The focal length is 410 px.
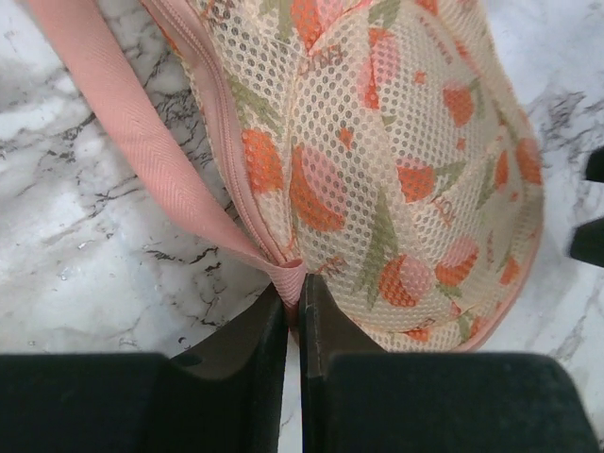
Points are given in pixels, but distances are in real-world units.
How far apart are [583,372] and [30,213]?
311 millimetres

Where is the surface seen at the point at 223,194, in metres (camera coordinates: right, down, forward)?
(-0.033, -0.013, 0.173)

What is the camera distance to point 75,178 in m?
0.155

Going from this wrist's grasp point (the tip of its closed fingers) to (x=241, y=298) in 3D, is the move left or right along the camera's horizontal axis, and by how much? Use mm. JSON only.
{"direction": "left", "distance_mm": 24}

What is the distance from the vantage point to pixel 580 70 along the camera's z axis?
26.7 cm

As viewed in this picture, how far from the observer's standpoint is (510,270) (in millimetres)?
203

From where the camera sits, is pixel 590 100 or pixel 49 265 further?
pixel 590 100

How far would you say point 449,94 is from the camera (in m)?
0.158

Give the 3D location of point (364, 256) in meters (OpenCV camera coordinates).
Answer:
(0.023, 0.011, 0.149)

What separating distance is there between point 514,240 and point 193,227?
15.5 centimetres

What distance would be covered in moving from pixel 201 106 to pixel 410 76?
0.075 m

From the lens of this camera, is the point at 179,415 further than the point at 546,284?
No

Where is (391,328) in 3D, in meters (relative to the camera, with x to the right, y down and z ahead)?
(0.037, 0.042, 0.167)

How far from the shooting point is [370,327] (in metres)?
0.164

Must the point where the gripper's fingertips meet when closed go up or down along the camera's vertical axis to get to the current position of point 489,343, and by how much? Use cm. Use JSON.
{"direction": "down", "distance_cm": 4.5}

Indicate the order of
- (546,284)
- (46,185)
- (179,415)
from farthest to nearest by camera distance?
(546,284) > (46,185) > (179,415)

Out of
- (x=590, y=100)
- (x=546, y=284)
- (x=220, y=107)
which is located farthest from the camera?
(x=590, y=100)

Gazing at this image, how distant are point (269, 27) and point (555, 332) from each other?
0.239 metres

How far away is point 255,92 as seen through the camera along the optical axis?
130 mm

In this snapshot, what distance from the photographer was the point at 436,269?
0.160 m

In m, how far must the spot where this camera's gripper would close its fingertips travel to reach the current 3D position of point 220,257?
0.040

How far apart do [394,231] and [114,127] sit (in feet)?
0.364

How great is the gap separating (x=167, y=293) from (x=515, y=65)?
0.236m

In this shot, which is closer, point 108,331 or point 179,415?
point 179,415

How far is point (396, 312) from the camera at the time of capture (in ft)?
0.530

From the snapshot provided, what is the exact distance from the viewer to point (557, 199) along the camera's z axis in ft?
0.824

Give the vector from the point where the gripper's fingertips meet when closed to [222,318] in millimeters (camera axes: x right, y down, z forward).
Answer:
(-31, 18, 22)
